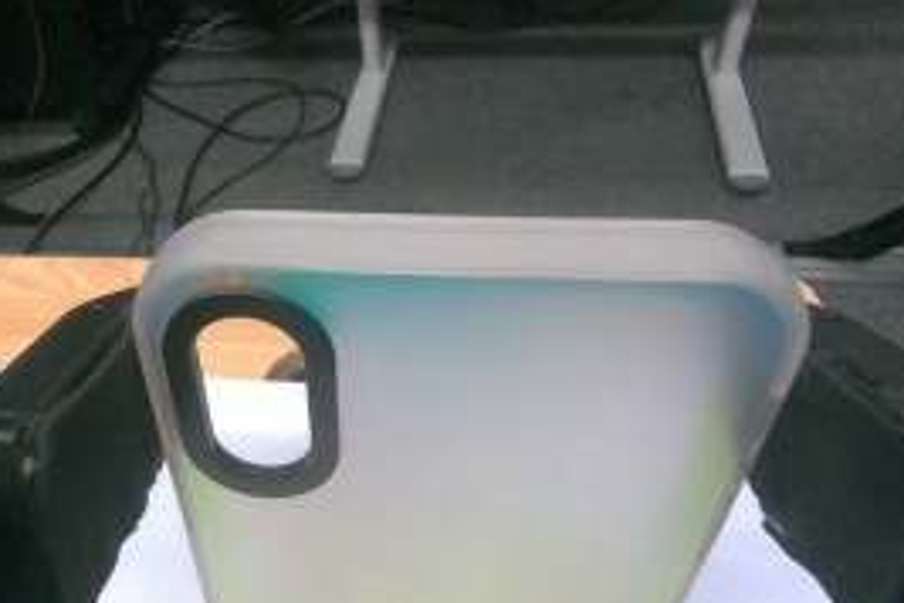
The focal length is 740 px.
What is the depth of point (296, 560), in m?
0.092
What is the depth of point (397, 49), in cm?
177.5
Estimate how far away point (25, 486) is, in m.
0.065
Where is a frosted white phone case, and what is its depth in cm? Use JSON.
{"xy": [553, 357], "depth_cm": 7.3}
